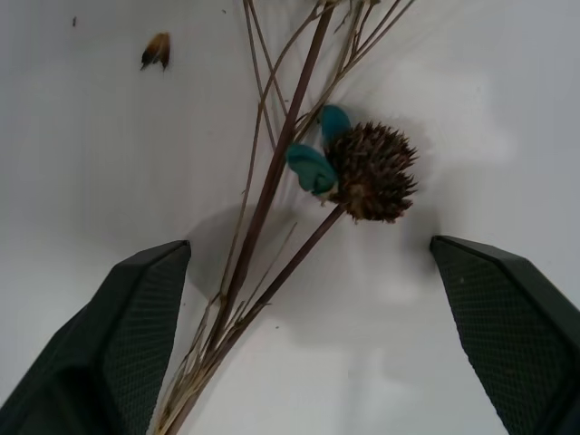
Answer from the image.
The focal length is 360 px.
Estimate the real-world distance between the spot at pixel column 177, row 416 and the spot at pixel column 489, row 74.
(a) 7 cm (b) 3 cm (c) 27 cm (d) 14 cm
(d) 14 cm
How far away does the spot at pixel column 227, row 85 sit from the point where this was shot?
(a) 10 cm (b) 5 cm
(a) 10 cm
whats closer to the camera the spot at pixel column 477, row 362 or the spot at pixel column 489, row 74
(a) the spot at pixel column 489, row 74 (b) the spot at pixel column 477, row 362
(b) the spot at pixel column 477, row 362
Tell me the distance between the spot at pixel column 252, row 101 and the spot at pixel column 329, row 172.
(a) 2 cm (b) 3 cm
(b) 3 cm
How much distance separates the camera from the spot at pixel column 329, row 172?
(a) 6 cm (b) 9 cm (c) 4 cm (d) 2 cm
(b) 9 cm
